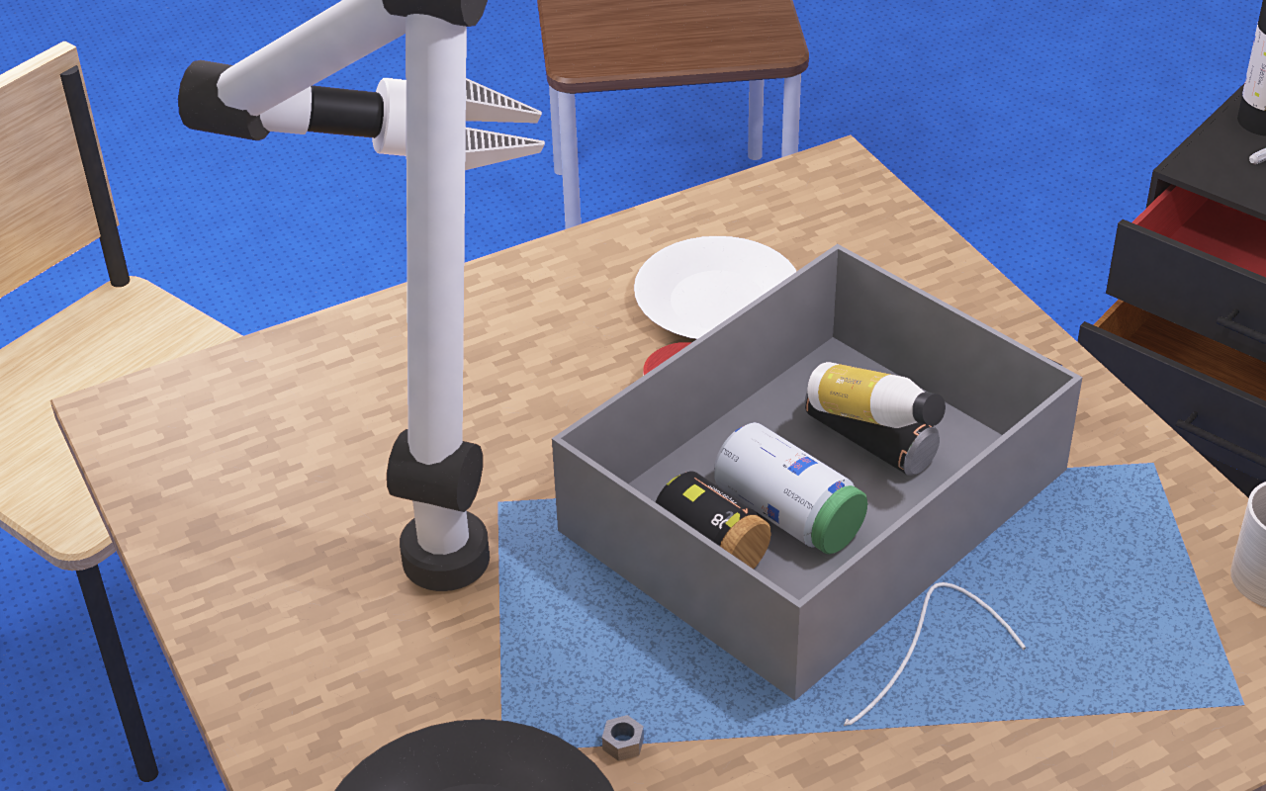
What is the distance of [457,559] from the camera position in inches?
71.27

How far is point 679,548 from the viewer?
5.691 ft

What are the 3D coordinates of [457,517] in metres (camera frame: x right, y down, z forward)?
(-0.159, 0.111, 1.794)

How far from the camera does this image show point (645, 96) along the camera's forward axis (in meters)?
4.04

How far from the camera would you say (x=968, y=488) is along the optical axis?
1780 millimetres

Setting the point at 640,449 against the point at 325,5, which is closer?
the point at 640,449

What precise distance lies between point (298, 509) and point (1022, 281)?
1.97 meters

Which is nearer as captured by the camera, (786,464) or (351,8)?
(351,8)

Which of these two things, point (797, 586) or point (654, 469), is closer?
point (797, 586)

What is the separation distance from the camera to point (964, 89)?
4032 millimetres

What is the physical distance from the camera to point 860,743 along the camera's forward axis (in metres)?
1.69

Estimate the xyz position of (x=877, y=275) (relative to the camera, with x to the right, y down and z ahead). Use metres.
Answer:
(0.245, -0.120, 1.980)

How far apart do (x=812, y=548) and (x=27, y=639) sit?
1571 millimetres

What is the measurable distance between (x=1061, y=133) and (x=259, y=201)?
1573mm

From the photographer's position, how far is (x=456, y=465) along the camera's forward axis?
1.74m

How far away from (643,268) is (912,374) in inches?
12.77

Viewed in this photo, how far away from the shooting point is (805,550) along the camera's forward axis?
6.078 feet
